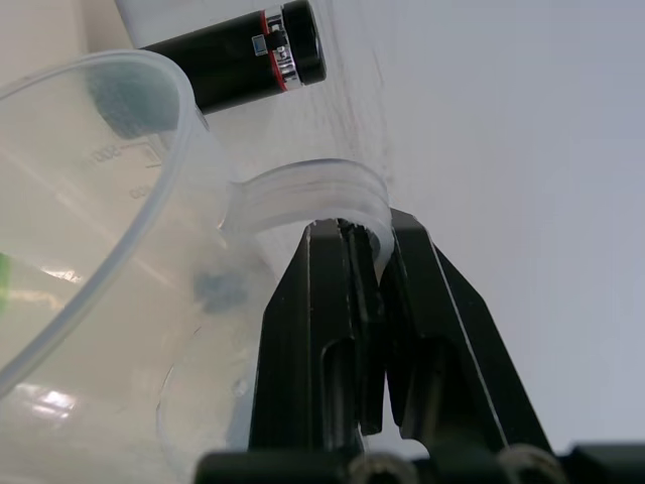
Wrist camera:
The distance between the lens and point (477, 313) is six centimetres.
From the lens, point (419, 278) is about seven centimetres away.
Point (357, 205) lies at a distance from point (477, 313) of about three centimetres.
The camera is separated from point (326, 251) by seven centimetres.
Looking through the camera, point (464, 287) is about six centimetres away.
